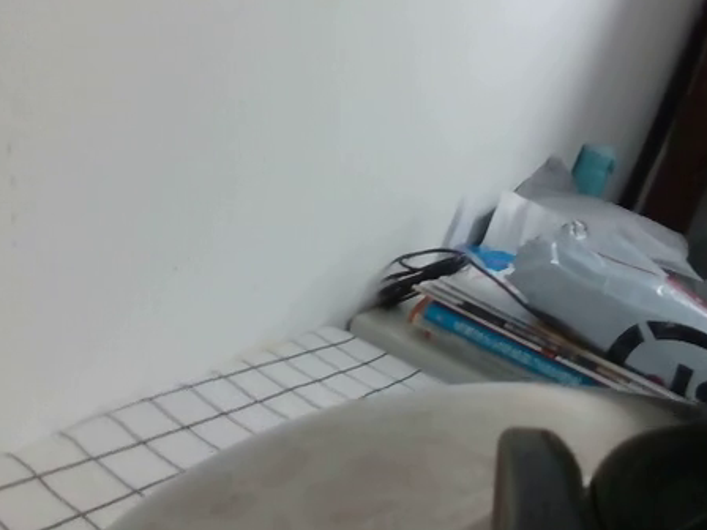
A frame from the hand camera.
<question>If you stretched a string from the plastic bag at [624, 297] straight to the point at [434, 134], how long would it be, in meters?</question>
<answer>Around 0.317 metres.</answer>
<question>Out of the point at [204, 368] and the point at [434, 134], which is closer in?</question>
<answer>Looks like the point at [204, 368].</answer>
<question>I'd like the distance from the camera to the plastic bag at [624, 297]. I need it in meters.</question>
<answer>About 1.063 metres from the camera.</answer>
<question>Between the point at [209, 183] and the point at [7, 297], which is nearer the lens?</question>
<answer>Closer: the point at [7, 297]</answer>
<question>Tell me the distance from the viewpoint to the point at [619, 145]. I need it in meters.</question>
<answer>Looks like 1.491 metres.</answer>
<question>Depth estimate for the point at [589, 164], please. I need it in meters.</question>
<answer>Depth: 1.402 metres.</answer>
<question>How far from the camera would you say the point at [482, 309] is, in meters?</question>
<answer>Roughly 1.108 metres from the viewpoint.</answer>
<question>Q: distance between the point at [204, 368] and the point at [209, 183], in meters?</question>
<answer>0.183 metres</answer>
